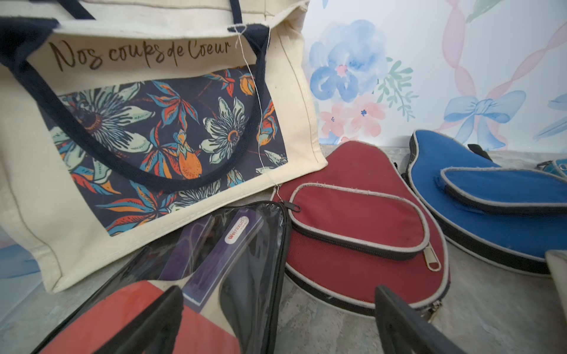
Give the distance from the end effector fingertips to the blue case at (x=490, y=196).
28.4 centimetres

How far am I from the maroon case at (x=362, y=233), measured at the fingertips?
12.9 centimetres

